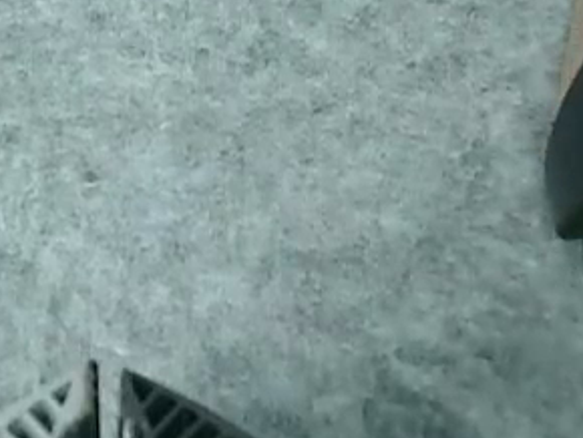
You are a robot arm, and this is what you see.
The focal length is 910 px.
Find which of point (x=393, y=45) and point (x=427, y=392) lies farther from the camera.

point (x=393, y=45)

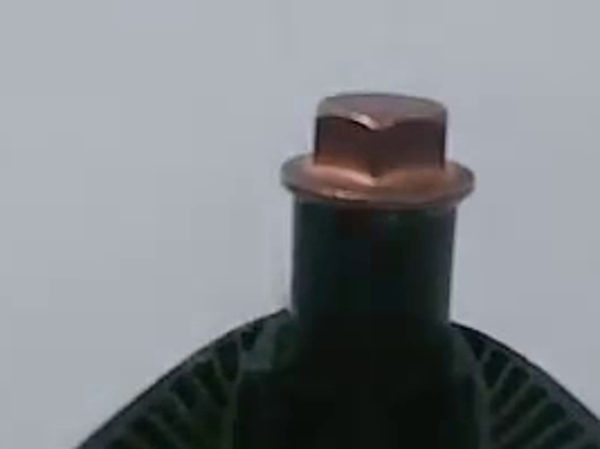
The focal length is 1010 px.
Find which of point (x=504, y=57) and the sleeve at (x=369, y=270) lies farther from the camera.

point (x=504, y=57)

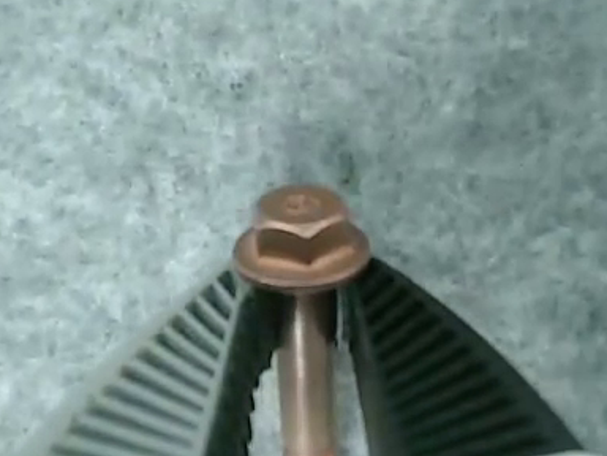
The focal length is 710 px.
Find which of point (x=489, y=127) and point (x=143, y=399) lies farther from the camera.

point (x=489, y=127)

